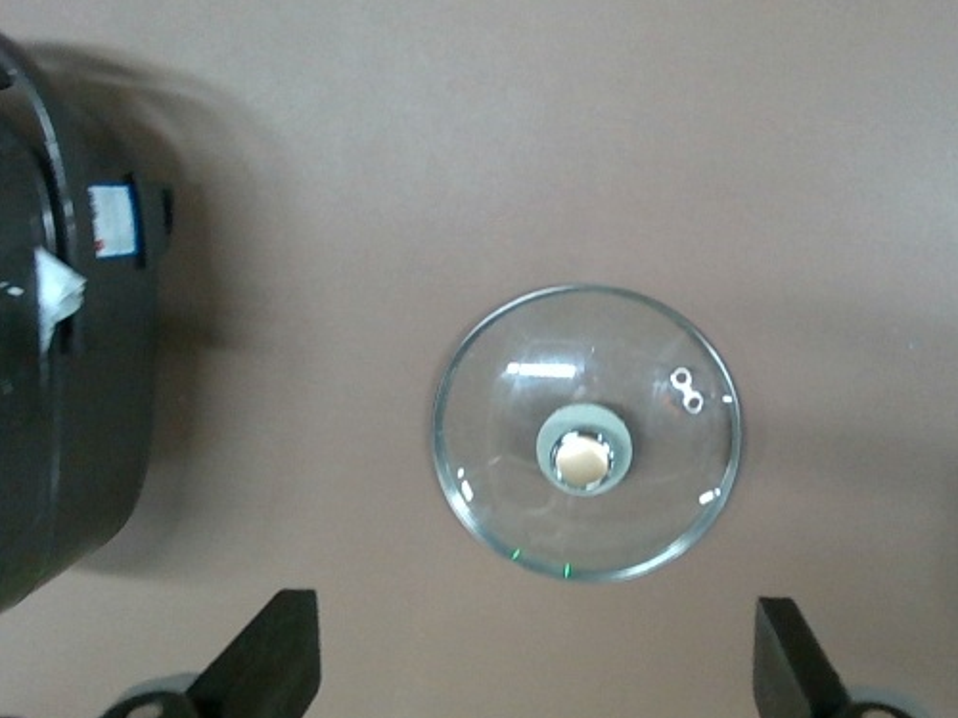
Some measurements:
Question: Determine whether the gripper is lined up with the lid seen at (589, 410) to a tolerance of 4.4 centimeters.
Answer: yes

Question: Moving forward 20 centimeters along where it's aimed, does the hand stay short of the lid seen at (589, 410)?
Answer: yes

